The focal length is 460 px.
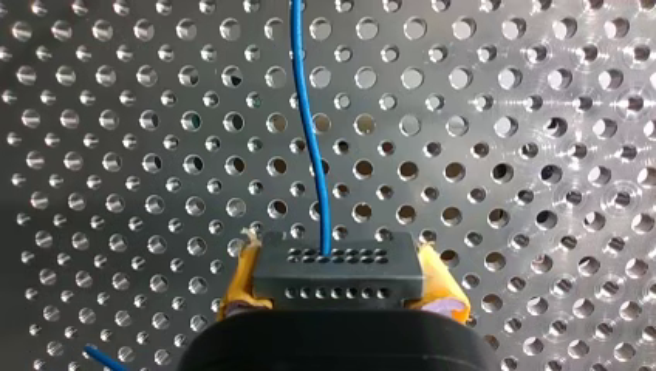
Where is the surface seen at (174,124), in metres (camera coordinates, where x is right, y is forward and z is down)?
(-0.073, 0.217, -0.034)

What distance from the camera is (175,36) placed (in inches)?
8.24

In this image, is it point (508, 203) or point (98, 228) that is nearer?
point (508, 203)

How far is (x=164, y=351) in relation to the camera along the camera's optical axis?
242 millimetres

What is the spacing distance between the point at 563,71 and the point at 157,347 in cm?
23.1

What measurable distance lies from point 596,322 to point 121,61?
0.247 m

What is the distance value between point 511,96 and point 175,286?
18.0 centimetres

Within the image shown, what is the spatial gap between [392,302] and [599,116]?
0.141 meters

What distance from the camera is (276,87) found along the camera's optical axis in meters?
0.209

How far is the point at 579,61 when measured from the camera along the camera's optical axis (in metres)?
0.193

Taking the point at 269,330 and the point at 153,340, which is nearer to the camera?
the point at 269,330

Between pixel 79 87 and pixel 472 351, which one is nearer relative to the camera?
pixel 472 351

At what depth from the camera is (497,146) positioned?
0.202 m

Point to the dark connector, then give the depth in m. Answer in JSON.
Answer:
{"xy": [338, 271], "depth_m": 0.113}

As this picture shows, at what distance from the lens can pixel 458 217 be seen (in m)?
0.213

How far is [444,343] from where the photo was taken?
3.10 inches

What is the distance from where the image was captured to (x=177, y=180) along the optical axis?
0.224 metres

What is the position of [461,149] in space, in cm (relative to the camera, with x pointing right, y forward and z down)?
(5.8, 20.4, -2.2)
